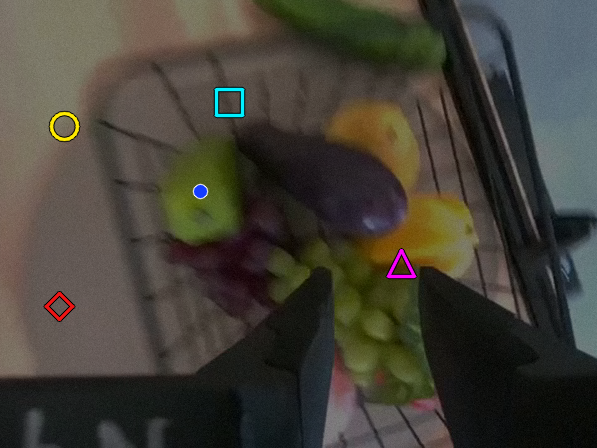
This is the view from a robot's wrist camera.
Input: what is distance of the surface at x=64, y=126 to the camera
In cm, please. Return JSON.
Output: {"estimate_cm": 31.0}
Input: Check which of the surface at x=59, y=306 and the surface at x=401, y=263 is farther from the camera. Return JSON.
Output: {"estimate": "surface at x=59, y=306"}
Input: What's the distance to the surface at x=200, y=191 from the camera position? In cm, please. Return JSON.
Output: {"estimate_cm": 20.6}
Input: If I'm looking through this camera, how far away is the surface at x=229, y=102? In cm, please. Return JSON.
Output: {"estimate_cm": 32.2}
